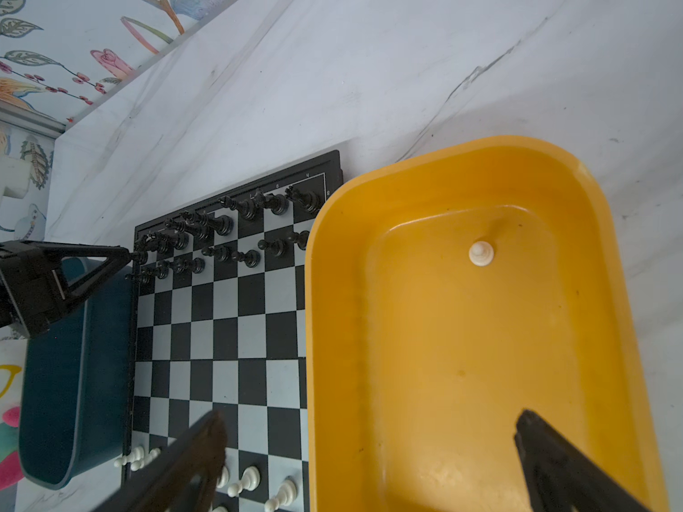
Carrying the yellow bin at (443, 342) to the white pawn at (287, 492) means a horizontal move to the left in the frame.
Vertical direction in the photo, the white pawn to the yellow bin at (443, 342): up.
